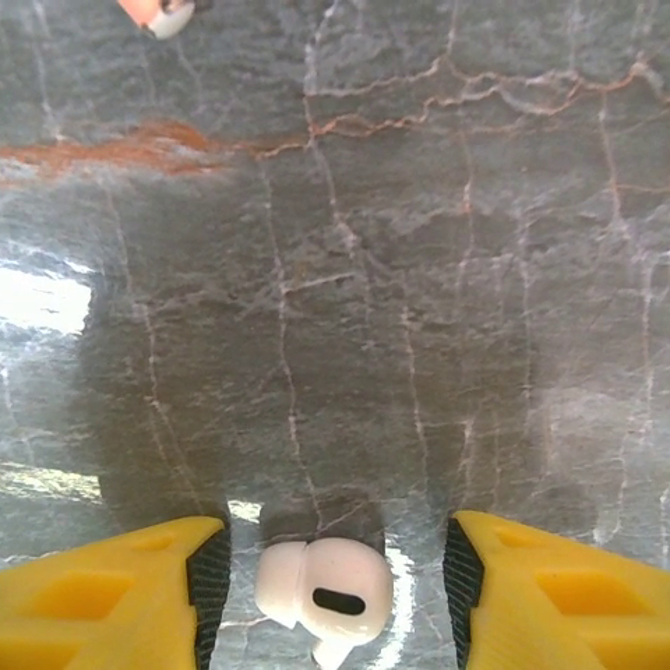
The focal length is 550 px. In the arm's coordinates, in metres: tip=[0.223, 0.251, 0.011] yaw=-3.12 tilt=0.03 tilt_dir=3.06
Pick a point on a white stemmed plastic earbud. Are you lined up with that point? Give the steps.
White stemmed plastic earbud: at (318, 593)
Spot straight below the gripper: (333, 535)
Offset right in the picture ~ -0.003 m
Offset up in the picture ~ 0.001 m
Picture right, in the arm's axes = (cos(yaw), sin(yaw)) = (cos(-3.12), sin(-3.12)) = (-1.000, -0.022)
Picture up, in the arm's axes = (-sin(yaw), cos(yaw)) = (0.022, -1.000)
Move = offset right * picture right + offset up * picture up = -0.003 * (-1.000, -0.022) + 0.001 * (0.022, -1.000) = (0.003, -0.001) m
Target = tip + move = (0.223, 0.251) + (0.003, -0.001) = (0.226, 0.250) m
Length of the move = sqrt(0.003**2 + (-0.001)**2) = 0.003 m
Lined up (within 0.02 m)? 0.003 < 0.02, so yes
